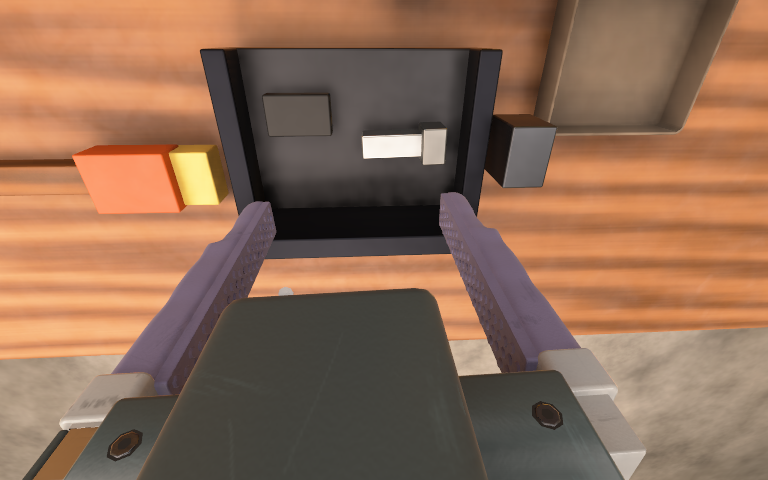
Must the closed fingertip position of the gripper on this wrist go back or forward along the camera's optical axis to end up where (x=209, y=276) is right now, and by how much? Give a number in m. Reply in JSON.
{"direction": "back", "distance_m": 0.059}

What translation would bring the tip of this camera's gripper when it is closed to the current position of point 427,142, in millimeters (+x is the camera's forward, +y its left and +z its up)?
(124, -50, 70)

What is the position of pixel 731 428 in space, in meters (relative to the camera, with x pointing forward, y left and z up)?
(2.219, -2.246, -1.219)

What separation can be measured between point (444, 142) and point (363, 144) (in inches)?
2.73

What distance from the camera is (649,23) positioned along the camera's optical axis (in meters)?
0.318

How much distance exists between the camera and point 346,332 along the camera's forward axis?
4.3cm

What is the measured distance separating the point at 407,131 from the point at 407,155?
21 millimetres

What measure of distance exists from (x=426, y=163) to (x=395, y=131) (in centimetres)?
4.0

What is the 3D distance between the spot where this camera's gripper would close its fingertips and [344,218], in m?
0.159

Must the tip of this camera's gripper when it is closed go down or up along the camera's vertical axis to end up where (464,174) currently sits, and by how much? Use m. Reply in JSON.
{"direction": "up", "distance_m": 0.045}

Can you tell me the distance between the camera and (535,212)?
0.416 metres

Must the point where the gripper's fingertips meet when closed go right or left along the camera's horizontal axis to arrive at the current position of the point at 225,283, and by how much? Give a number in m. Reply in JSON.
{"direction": "left", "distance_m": 0.037}

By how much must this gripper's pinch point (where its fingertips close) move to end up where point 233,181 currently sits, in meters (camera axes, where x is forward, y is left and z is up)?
(0.130, 0.117, 0.037)

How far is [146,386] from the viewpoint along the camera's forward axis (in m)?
0.074

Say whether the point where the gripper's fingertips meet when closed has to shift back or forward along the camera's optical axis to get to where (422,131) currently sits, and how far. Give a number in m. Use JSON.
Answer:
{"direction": "forward", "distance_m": 0.123}

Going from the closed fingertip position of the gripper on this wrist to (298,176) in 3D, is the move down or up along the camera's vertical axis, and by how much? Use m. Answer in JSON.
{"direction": "up", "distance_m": 0.048}

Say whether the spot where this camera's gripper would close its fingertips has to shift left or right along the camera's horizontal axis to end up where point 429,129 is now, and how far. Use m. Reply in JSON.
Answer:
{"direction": "right", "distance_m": 0.051}

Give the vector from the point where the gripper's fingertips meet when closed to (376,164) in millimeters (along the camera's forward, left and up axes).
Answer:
(160, -6, 59)

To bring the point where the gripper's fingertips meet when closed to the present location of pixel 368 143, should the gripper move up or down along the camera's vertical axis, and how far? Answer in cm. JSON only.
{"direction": "up", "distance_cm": 7.0}

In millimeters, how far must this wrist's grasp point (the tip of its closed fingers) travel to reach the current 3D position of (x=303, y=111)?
161
